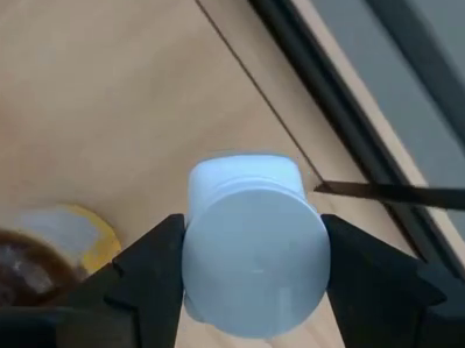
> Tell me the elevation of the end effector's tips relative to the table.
Approximately 13 cm
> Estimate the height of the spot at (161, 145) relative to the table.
Approximately 0 cm
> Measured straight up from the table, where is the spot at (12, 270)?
Approximately 12 cm
